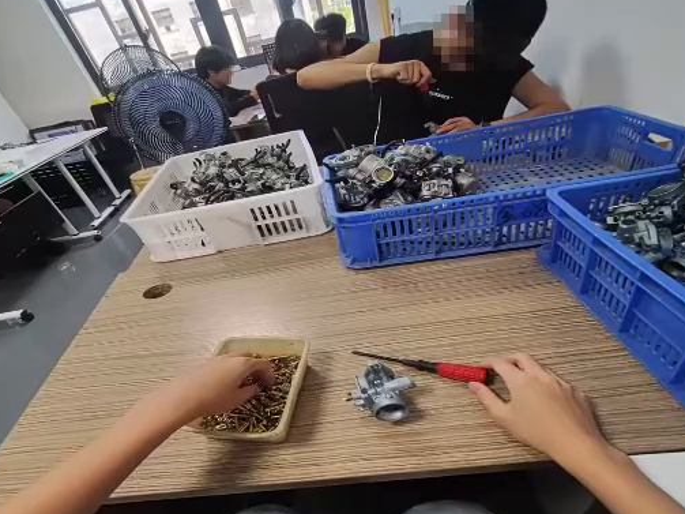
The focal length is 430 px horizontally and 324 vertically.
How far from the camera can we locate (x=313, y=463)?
1.365ft

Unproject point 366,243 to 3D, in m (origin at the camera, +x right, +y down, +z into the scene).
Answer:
(0.035, -0.026, 0.735)

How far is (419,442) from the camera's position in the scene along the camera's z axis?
1.383 ft

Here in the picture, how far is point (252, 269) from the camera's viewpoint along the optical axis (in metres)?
0.858

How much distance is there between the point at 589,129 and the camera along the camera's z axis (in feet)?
3.366

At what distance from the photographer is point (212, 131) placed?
1787mm

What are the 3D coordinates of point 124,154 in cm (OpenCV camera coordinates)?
(-208.0, -126.1, 405.9)

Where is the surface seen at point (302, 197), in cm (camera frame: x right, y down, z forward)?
(-8.7, -15.4, 89.0)

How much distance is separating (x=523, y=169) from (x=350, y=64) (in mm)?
630

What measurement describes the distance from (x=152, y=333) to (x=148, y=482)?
32.4cm

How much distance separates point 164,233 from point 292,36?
153.0 centimetres

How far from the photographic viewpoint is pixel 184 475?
0.402 meters

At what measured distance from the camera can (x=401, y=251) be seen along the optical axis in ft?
2.488

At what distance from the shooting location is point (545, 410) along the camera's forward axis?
1.328 ft

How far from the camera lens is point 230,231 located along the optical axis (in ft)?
2.938
